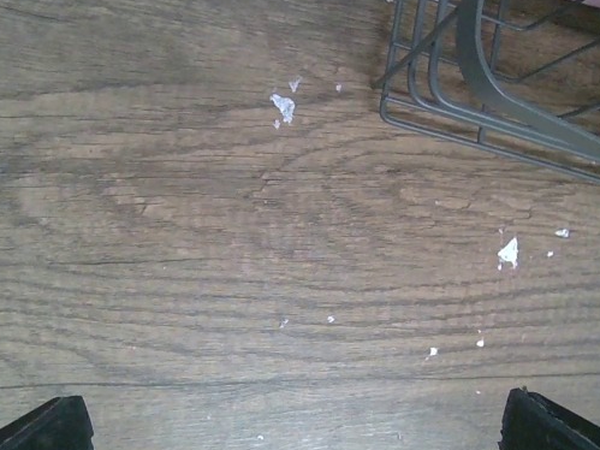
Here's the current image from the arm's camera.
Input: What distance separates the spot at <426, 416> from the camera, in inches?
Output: 10.8
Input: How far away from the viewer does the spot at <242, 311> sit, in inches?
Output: 9.6
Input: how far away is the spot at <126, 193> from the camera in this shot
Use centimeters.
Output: 22.7
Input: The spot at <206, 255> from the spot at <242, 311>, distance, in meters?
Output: 0.034
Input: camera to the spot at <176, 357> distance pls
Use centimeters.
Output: 23.3
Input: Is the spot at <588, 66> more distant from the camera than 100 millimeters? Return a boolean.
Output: True
